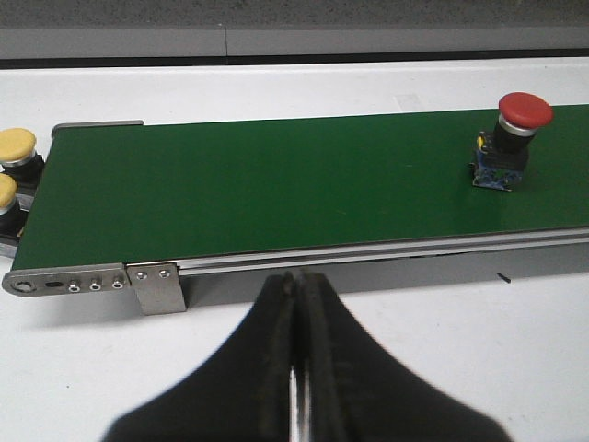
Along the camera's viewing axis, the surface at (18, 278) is 31 centimetres out.
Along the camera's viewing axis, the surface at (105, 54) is 59 centimetres out.
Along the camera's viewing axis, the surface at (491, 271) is 41 centimetres out.
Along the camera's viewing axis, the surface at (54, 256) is 32 centimetres out.
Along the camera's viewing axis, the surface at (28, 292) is 32 centimetres out.
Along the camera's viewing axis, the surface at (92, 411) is 32 centimetres out.
